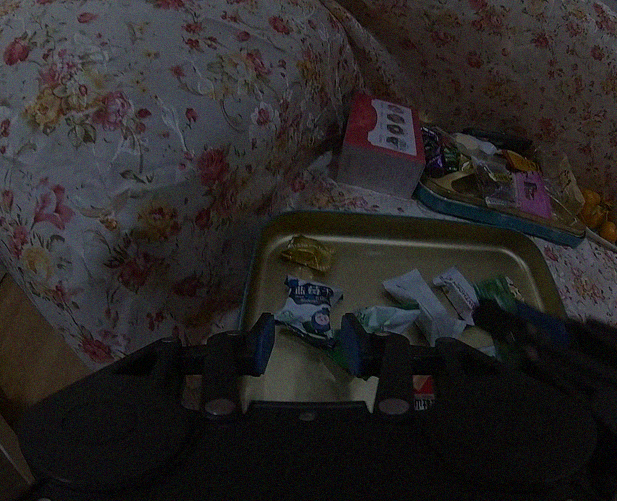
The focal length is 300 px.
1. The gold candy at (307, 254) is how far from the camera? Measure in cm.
The picture puts the gold candy at (307, 254) at a depth of 27 centimeters.
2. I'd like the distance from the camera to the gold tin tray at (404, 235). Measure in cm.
The scene depth at the gold tin tray at (404, 235) is 30 centimeters.
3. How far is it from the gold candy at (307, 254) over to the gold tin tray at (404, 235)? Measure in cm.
As the crow flies, the gold candy at (307, 254) to the gold tin tray at (404, 235) is 11 centimeters.
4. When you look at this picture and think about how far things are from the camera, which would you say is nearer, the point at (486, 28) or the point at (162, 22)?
The point at (486, 28) and the point at (162, 22) differ in depth, and the closer of them is the point at (162, 22).
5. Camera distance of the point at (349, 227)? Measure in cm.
The distance between the lens and the point at (349, 227) is 30 centimeters.
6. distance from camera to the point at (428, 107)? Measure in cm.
Looking through the camera, the point at (428, 107) is about 43 centimeters away.
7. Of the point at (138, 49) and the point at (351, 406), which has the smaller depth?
Looking at the point at (138, 49) and the point at (351, 406), the camera sits closer to the point at (351, 406).
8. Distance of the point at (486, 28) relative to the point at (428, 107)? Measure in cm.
A straight line from the point at (428, 107) to the point at (486, 28) would be 18 centimeters long.
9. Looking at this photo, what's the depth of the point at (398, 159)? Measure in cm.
In this image, the depth of the point at (398, 159) is roughly 32 centimeters.
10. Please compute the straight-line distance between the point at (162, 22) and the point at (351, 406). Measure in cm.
Between the point at (162, 22) and the point at (351, 406), the distance is 25 centimeters.
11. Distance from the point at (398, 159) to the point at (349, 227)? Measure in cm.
The point at (349, 227) and the point at (398, 159) sit about 10 centimeters from each other.
